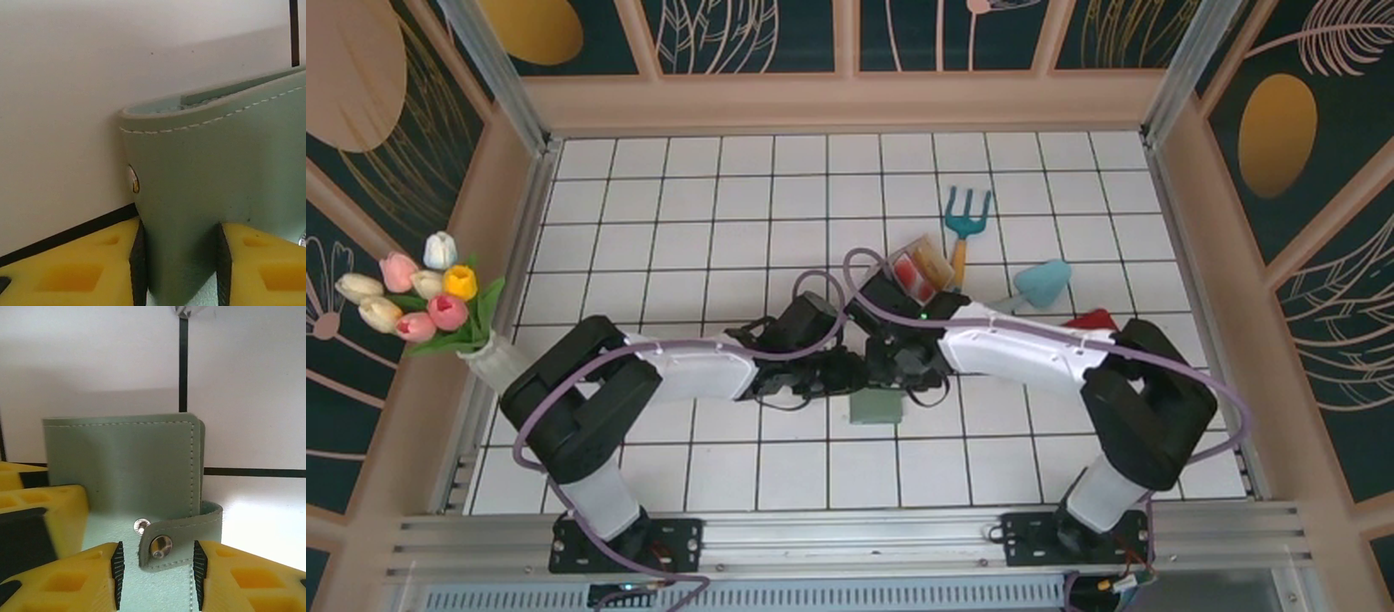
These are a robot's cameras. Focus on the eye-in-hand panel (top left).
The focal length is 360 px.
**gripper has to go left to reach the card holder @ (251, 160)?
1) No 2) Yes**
1

